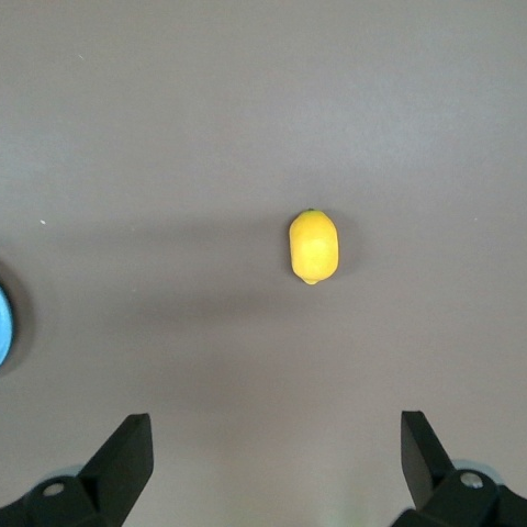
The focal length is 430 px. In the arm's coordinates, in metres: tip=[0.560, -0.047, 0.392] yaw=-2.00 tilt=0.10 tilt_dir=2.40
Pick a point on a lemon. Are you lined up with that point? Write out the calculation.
Lemon: pixel (314, 246)
Going straight down, the gripper lands at: (301, 255)
Error right in the picture ≈ 0.015 m
Error up in the picture ≈ 0.010 m
Picture right, in the arm's axes = (cos(yaw), sin(yaw)) = (cos(-2.00), sin(-2.00)) = (-0.416, -0.909)
Picture up, in the arm's axes = (-sin(yaw), cos(yaw)) = (0.909, -0.416)
Move = error right × picture right + error up × picture up = 0.015 × (-0.416, -0.909) + 0.010 × (0.909, -0.416) = (0.003, -0.018) m
Target = tip + move = (0.560, -0.047) + (0.003, -0.018) = (0.563, -0.065) m
Length of the move = √(0.003² + (-0.018)²) = 0.018 m
Lined up (within 0.02 m)? 0.018 < 0.02, so yes
